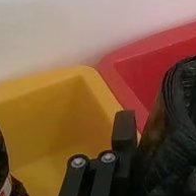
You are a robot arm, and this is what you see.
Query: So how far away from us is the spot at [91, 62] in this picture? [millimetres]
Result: 270
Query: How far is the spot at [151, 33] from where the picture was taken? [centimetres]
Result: 28.1
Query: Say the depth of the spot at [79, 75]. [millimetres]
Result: 251
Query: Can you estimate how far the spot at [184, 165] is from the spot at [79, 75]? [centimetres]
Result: 14.1
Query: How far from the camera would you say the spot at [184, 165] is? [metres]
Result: 0.119
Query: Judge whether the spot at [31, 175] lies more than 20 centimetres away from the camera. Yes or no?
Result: Yes
